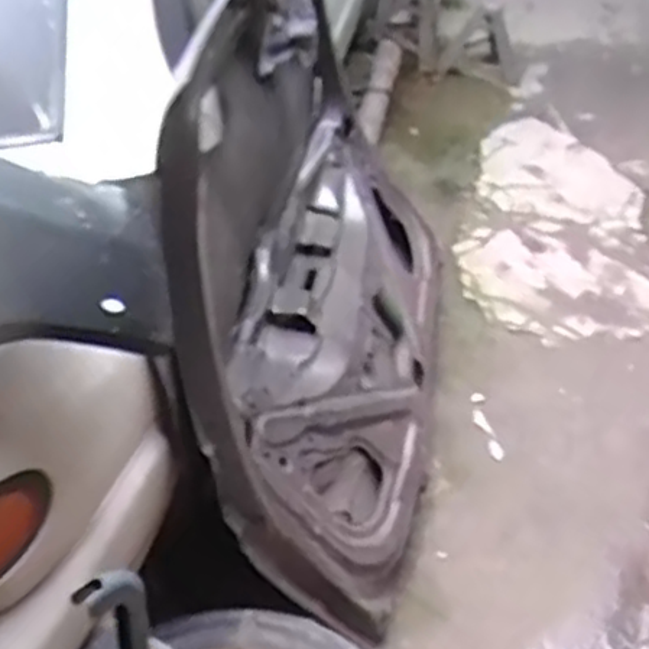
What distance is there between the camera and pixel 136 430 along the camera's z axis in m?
1.271

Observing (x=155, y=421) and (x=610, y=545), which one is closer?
(x=155, y=421)

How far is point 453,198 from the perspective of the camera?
278.9cm

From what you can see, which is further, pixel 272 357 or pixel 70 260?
pixel 272 357

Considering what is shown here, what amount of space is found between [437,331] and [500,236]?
556 mm

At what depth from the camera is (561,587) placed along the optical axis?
1715 millimetres

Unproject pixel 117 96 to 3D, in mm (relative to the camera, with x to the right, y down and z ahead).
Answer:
(-335, -370, 1457)

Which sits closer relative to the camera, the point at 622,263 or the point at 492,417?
the point at 492,417

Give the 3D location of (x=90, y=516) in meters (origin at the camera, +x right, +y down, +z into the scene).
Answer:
(-0.310, 0.254, 1.215)

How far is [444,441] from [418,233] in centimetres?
61.1

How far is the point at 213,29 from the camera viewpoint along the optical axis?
1302 mm

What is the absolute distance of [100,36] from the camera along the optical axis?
1.471 m

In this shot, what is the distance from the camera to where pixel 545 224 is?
8.784ft

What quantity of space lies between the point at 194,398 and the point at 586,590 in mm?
871

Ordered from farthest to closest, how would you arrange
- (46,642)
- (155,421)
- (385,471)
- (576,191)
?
(576,191) → (385,471) → (155,421) → (46,642)

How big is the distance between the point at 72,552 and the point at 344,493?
57.6 cm

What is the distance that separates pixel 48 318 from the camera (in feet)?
2.987

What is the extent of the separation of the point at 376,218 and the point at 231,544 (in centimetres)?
98.4

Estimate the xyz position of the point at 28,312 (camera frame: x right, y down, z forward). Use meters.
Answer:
(-0.292, -0.012, 0.894)

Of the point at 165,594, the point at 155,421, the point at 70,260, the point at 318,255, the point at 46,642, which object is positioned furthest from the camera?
the point at 318,255

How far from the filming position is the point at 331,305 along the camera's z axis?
186.0 centimetres

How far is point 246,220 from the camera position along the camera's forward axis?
5.521 ft

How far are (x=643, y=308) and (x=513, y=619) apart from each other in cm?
100.0
